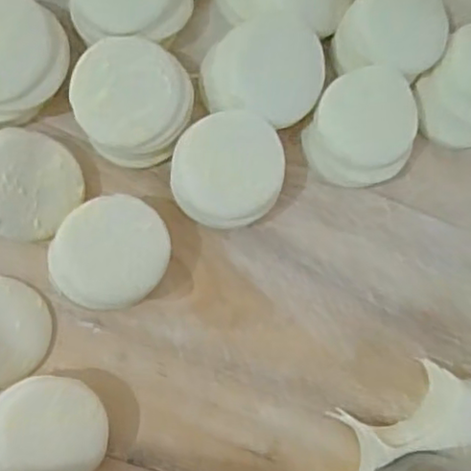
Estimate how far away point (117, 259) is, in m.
0.351
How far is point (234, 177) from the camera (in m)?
0.358
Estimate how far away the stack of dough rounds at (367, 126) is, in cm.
39.3
